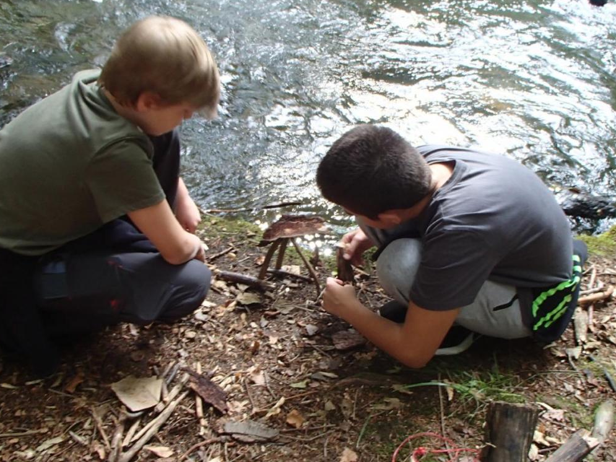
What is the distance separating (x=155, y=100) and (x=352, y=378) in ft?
4.30

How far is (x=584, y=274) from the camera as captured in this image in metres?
3.15

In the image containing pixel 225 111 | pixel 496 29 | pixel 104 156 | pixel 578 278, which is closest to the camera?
pixel 104 156

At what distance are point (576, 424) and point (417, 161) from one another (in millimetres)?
1154

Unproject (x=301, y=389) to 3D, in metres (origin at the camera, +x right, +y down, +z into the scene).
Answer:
(-0.02, 0.64, 2.52)

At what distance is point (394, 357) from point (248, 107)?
313cm

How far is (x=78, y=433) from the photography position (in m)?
2.29

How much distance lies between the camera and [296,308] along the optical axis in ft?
9.63

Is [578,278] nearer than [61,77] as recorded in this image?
Yes

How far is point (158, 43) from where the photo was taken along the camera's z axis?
6.88 feet

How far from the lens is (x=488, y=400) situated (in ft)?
7.83

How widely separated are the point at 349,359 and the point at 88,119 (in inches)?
55.4

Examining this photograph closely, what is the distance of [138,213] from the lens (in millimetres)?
2230

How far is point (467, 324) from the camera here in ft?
8.26

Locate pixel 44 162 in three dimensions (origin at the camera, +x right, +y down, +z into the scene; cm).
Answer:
(-92, -24, 218)

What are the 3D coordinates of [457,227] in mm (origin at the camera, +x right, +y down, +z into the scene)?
(518, -12, 2150)

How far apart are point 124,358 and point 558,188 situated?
3.19m

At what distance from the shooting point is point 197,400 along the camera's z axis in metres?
2.45

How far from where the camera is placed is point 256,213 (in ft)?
13.3

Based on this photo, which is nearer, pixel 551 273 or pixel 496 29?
pixel 551 273

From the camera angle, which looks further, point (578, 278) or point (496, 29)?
point (496, 29)

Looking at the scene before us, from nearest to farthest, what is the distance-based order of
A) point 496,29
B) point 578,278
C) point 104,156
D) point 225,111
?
point 104,156
point 578,278
point 225,111
point 496,29

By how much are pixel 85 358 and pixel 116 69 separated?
1.19 m
